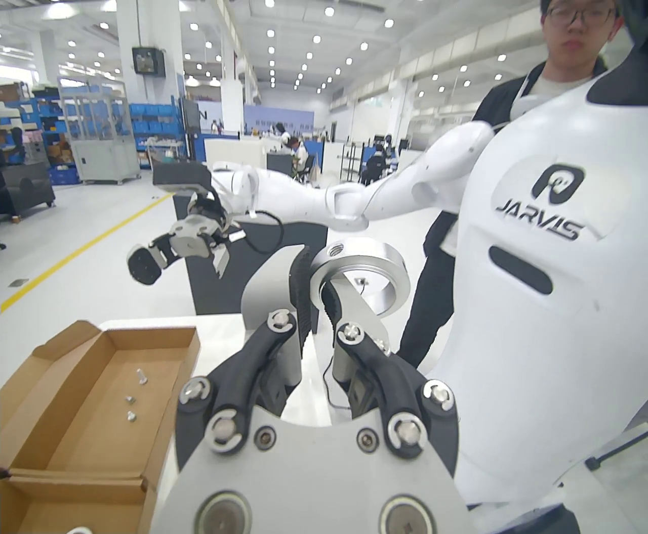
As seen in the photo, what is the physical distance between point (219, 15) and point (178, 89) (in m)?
1.877

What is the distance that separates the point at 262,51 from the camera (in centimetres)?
597.1

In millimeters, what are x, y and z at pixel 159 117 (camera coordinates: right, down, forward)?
(-3482, -3401, 5136)

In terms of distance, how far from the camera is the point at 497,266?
0.773 feet

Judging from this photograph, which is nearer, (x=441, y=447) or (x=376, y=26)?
(x=441, y=447)

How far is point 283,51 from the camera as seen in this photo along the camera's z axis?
19.655 feet

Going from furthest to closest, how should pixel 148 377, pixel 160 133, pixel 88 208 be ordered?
pixel 160 133 → pixel 88 208 → pixel 148 377

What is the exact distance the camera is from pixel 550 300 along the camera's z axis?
0.185 metres

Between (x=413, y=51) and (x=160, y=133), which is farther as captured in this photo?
(x=413, y=51)

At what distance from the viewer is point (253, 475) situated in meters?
0.054

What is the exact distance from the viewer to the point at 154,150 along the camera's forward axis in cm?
547.9

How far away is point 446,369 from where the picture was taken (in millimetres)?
354

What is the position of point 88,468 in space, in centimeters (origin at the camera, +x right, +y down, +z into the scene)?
(-38.3, 33.3, 36.3)

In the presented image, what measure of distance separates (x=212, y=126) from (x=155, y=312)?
6224 mm

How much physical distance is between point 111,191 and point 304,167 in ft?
12.044

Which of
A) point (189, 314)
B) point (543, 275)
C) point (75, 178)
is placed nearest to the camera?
point (543, 275)

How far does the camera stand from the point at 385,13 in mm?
5036

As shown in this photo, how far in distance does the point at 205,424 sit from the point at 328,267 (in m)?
0.078

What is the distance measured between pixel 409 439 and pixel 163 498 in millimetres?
496

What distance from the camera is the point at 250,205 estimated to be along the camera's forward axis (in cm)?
48.8

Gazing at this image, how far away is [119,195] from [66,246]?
220.3 cm

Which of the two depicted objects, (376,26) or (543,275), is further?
(376,26)

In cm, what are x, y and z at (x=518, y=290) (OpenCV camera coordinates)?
(18.4, 1.8, 21.3)
